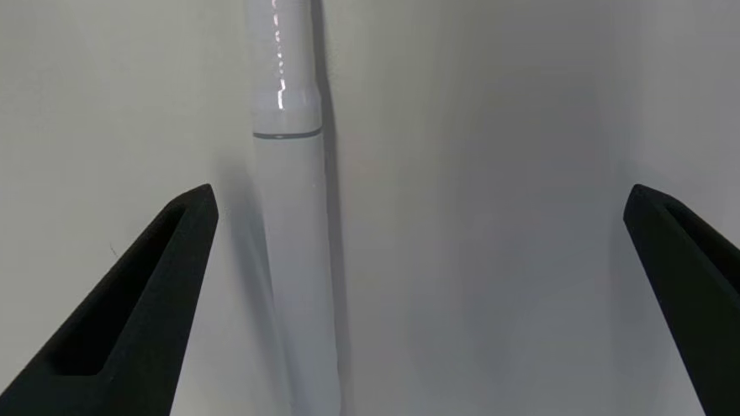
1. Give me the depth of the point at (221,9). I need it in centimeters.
about 12.8 centimeters
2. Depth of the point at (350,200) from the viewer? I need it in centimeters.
about 14.7 centimeters
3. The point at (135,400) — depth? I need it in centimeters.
about 7.9 centimeters
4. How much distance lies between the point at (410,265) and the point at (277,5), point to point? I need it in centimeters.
about 7.7 centimeters
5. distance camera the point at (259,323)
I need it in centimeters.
about 16.6 centimeters
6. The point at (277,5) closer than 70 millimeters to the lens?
no
